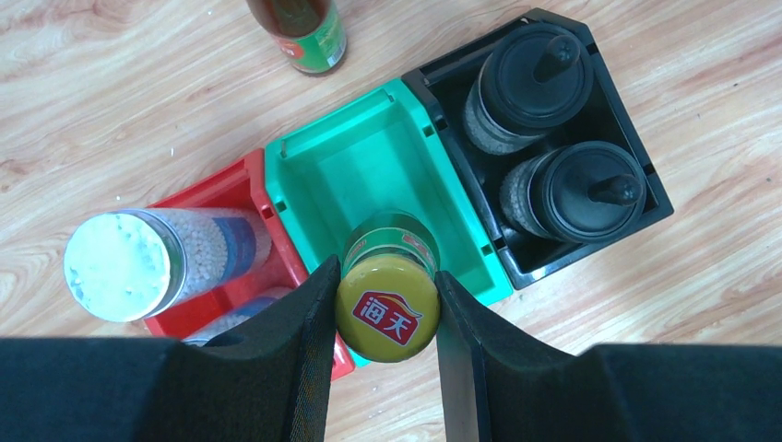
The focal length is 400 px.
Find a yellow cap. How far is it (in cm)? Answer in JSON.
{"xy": [386, 292], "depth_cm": 11.7}
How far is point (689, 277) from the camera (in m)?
0.34
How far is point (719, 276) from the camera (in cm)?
34.5
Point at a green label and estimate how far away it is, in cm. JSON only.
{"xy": [313, 51], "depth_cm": 28.7}
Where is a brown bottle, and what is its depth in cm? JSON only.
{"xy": [302, 23], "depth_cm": 24.8}
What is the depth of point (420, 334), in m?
0.12
